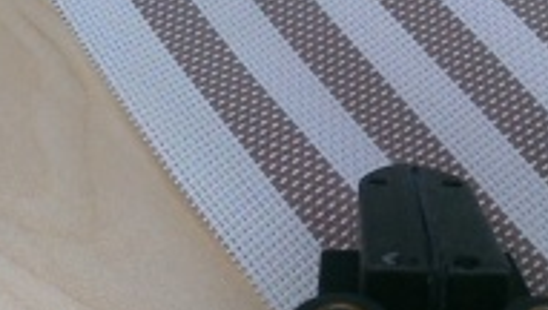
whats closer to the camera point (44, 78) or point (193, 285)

point (193, 285)

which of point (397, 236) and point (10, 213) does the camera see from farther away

point (10, 213)

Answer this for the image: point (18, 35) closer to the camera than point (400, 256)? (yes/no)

no

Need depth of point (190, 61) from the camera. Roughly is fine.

145 millimetres

